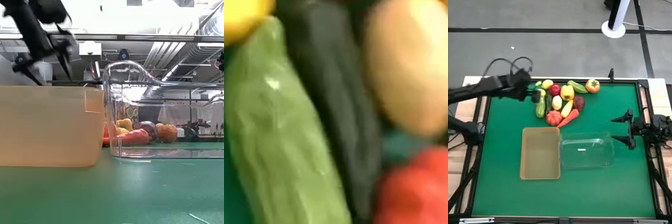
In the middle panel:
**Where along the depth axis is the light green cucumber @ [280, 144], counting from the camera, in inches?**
8.8 inches.

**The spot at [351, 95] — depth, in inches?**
10.2 inches.

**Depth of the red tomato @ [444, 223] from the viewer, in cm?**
24.0 centimetres.

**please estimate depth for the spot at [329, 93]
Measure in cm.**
25.3 centimetres.

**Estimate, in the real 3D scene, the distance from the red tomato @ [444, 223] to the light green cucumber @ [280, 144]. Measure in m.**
0.091 metres.

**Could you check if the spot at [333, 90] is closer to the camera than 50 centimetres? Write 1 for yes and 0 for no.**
1

